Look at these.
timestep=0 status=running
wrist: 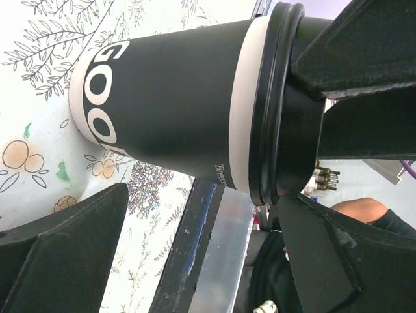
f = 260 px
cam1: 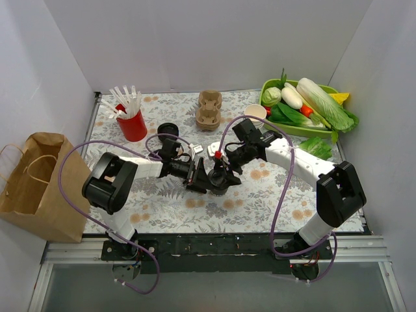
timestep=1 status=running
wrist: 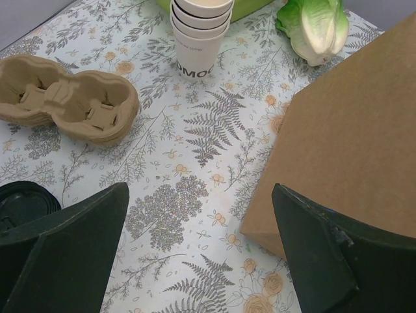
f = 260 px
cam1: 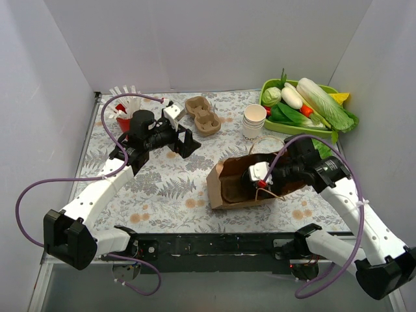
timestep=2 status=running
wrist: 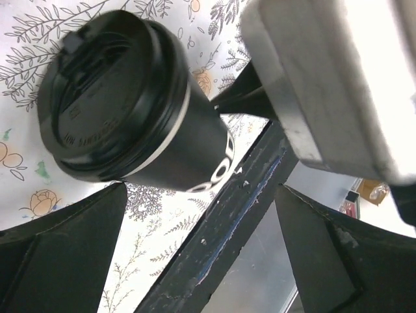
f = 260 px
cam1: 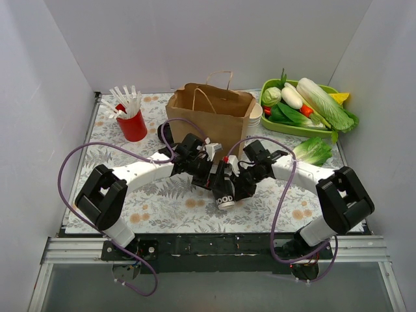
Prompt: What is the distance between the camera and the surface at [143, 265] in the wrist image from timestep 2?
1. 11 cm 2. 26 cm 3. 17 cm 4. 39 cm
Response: 2

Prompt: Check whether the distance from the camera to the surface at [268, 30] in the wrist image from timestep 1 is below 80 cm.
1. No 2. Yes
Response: 2

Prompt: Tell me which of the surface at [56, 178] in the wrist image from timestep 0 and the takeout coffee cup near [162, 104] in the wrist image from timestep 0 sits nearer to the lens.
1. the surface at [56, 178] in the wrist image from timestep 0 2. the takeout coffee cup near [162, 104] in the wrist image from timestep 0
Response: 2

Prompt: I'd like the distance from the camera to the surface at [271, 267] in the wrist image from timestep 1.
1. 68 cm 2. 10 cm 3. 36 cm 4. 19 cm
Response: 3

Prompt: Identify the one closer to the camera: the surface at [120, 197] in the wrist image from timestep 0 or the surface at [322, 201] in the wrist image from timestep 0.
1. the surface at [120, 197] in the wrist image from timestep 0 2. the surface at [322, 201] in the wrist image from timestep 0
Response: 1

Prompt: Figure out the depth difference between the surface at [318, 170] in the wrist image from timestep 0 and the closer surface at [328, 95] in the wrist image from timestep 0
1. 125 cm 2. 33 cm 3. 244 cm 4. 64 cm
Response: 3

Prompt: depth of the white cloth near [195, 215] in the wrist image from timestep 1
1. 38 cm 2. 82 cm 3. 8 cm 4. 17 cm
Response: 1

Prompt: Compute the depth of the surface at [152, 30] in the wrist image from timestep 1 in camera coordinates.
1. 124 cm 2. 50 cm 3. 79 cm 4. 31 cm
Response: 2

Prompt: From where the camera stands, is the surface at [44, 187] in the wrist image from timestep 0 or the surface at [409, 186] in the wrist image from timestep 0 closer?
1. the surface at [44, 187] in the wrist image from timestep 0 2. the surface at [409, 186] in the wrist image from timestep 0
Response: 1

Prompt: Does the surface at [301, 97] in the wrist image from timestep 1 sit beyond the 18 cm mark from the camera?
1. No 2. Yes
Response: 2

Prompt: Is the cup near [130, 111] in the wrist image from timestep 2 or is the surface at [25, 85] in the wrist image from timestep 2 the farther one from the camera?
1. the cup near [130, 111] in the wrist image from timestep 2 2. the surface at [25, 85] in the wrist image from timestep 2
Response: 2

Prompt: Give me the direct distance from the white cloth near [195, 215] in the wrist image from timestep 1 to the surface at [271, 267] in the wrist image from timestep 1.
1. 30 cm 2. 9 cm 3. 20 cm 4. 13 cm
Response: 4

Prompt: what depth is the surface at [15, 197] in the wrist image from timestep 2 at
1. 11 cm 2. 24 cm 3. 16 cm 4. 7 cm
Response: 3

